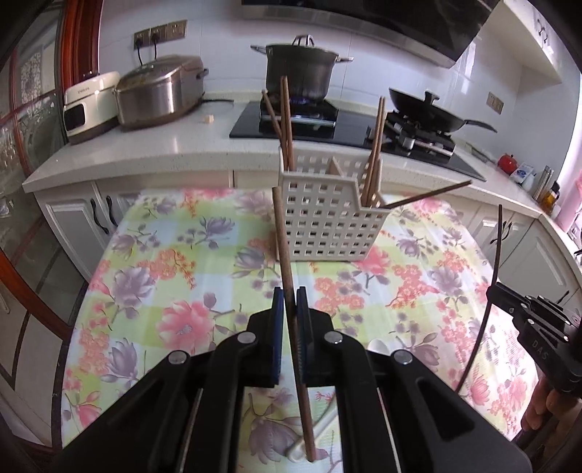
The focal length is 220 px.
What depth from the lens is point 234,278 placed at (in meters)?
0.303

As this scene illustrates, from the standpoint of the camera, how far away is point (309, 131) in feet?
1.648

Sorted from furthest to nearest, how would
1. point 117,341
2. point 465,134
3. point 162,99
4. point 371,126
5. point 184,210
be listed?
point 465,134 → point 371,126 → point 162,99 → point 184,210 → point 117,341

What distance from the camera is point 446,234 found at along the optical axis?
436 millimetres

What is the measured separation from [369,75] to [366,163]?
0.775m

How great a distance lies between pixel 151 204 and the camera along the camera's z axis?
15.78 inches

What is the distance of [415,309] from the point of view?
291mm

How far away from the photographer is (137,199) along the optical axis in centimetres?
40.9

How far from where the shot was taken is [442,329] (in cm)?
26.4

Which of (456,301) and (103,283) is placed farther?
(456,301)

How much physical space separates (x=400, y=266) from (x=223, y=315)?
0.952 feet

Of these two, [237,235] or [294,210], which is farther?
[237,235]

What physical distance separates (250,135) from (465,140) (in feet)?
4.210

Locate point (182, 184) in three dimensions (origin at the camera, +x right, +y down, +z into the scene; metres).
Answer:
(-0.234, -0.120, 0.439)

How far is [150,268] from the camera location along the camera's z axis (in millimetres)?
295

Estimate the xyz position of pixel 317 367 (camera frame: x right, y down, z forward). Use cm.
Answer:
(1.0, 4.5, 7.0)

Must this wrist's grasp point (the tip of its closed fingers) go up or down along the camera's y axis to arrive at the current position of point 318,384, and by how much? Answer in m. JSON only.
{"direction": "down", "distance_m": 0.018}

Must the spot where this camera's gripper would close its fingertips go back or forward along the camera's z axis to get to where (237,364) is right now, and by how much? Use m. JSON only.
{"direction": "back", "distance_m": 0.064}

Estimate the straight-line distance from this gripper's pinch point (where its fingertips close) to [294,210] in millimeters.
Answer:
150

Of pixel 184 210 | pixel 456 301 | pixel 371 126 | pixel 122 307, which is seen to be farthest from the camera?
pixel 371 126

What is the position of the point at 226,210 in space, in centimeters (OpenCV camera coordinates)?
(-11.9, -5.4, 40.7)

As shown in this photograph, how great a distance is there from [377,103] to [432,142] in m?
0.385

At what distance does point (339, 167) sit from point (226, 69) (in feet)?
2.579

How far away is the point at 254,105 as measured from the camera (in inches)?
26.83

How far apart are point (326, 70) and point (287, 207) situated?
0.491 meters

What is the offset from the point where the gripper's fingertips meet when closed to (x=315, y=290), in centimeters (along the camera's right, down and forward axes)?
(3.5, 3.6, 17.3)

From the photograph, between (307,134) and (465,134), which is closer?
(307,134)
